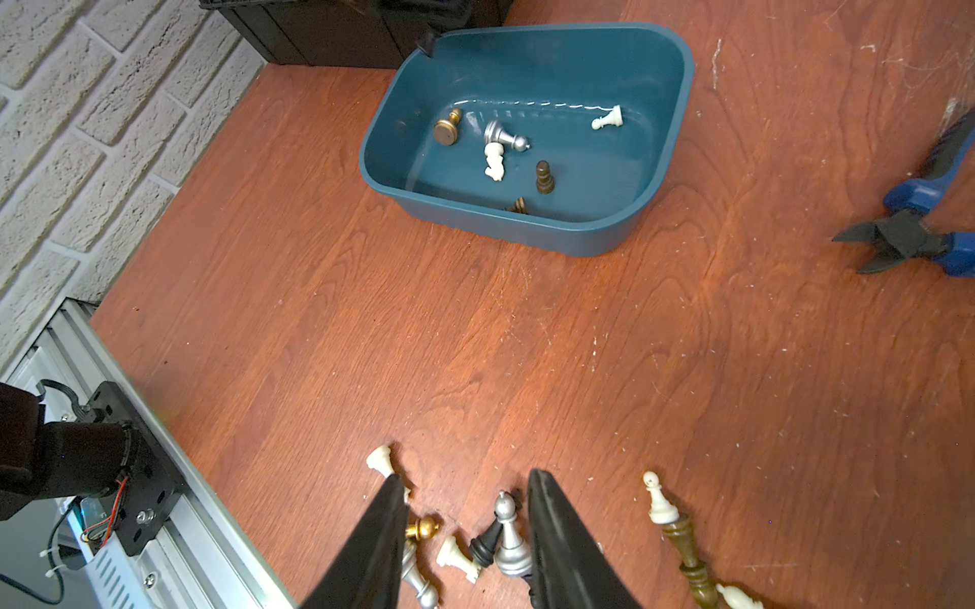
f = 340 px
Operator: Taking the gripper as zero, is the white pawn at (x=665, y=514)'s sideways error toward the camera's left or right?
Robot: right
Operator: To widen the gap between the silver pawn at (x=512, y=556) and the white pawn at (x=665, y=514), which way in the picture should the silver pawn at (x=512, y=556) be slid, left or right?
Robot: left
